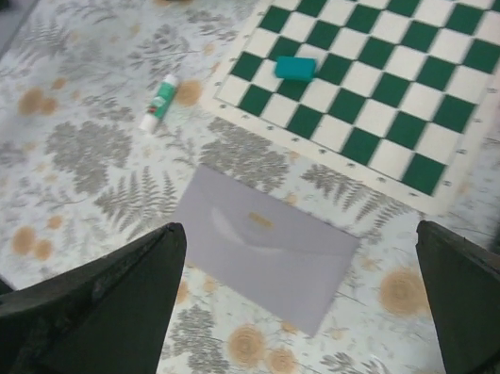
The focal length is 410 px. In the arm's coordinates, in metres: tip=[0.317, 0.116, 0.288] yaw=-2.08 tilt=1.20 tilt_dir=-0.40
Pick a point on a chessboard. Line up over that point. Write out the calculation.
Chessboard: pixel (399, 21)
Going straight down, the gripper lands at: (382, 281)
Error right in the picture ≈ 0.041 m
Error up in the picture ≈ 0.300 m
Picture right, in the arm's axes = (cos(yaw), sin(yaw)) = (cos(-2.08), sin(-2.08)) = (-0.487, -0.873)
Picture up, in the arm's axes = (-sin(yaw), cos(yaw)) = (0.873, -0.487)
Move = error right × picture right + error up × picture up = 0.041 × (-0.487, -0.873) + 0.300 × (0.873, -0.487) = (0.242, -0.182) m
New position = tip + move = (0.317, 0.116) + (0.242, -0.182) = (0.559, -0.066) m
Length of the move = √(0.242² + (-0.182)²) = 0.303 m
Lined up before moving (within 0.02 m)? 0.303 ≥ 0.02, so no
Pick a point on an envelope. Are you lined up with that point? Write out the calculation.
Envelope: pixel (266, 249)
Going straight down, the gripper lands at: (382, 281)
Error right in the picture ≈ -0.123 m
Error up in the picture ≈ 0.038 m
Picture right, in the arm's axes = (cos(yaw), sin(yaw)) = (cos(-2.08), sin(-2.08)) = (-0.487, -0.873)
Picture up, in the arm's axes = (-sin(yaw), cos(yaw)) = (0.873, -0.487)
Move = error right × picture right + error up × picture up = -0.123 × (-0.487, -0.873) + 0.038 × (0.873, -0.487) = (0.093, 0.089) m
New position = tip + move = (0.317, 0.116) + (0.093, 0.089) = (0.410, 0.205) m
Length of the move = √(0.093² + 0.089²) = 0.129 m
Lined up (within 0.02 m)? 0.129 ≥ 0.02, so no
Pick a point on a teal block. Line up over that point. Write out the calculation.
Teal block: pixel (293, 67)
Going straight down, the gripper lands at: (382, 281)
Error right in the picture ≈ -0.087 m
Error up in the picture ≈ 0.252 m
Picture right, in the arm's axes = (cos(yaw), sin(yaw)) = (cos(-2.08), sin(-2.08)) = (-0.487, -0.873)
Picture up, in the arm's axes = (-sin(yaw), cos(yaw)) = (0.873, -0.487)
Move = error right × picture right + error up × picture up = -0.087 × (-0.487, -0.873) + 0.252 × (0.873, -0.487) = (0.262, -0.047) m
New position = tip + move = (0.317, 0.116) + (0.262, -0.047) = (0.579, 0.069) m
Length of the move = √(0.262² + (-0.047)²) = 0.266 m
Lined up before moving (within 0.02 m)? 0.266 ≥ 0.02, so no
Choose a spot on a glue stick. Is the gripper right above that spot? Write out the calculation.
Glue stick: pixel (158, 107)
Going straight down, the gripper lands at: (382, 281)
Error right in the picture ≈ -0.273 m
Error up in the picture ≈ 0.227 m
Picture right, in the arm's axes = (cos(yaw), sin(yaw)) = (cos(-2.08), sin(-2.08)) = (-0.487, -0.873)
Picture up, in the arm's axes = (-sin(yaw), cos(yaw)) = (0.873, -0.487)
Move = error right × picture right + error up × picture up = -0.273 × (-0.487, -0.873) + 0.227 × (0.873, -0.487) = (0.331, 0.128) m
New position = tip + move = (0.317, 0.116) + (0.331, 0.128) = (0.648, 0.244) m
Length of the move = √(0.331² + 0.128²) = 0.355 m
Lined up (within 0.02 m)? 0.355 ≥ 0.02, so no
